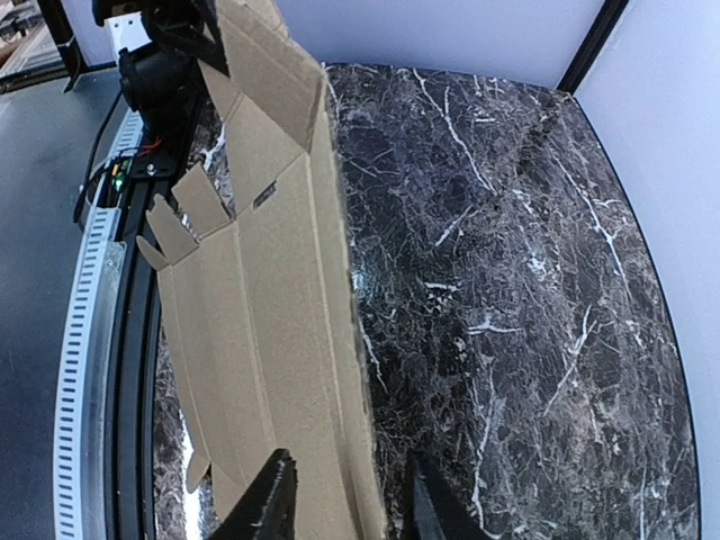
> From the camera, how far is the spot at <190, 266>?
About 9.4 in.
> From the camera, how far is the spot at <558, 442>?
About 14.4 in.
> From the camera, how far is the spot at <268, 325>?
About 6.0 in.
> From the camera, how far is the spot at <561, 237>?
About 19.2 in.
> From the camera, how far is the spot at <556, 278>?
About 18.0 in.
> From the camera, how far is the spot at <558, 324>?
About 16.9 in.
